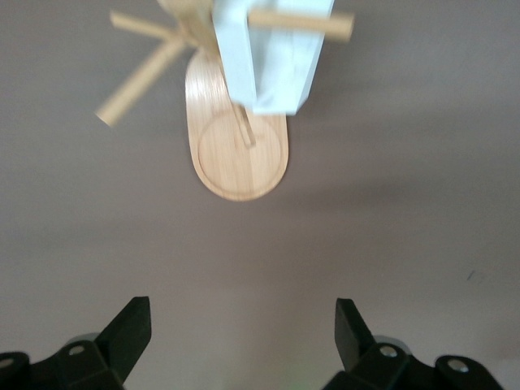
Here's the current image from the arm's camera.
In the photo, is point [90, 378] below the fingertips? yes
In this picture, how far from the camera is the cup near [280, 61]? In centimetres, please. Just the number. 19.9
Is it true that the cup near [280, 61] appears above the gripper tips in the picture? yes
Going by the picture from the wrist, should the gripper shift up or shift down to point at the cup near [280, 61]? up
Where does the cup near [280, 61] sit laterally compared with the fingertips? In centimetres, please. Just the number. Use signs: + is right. 2.2
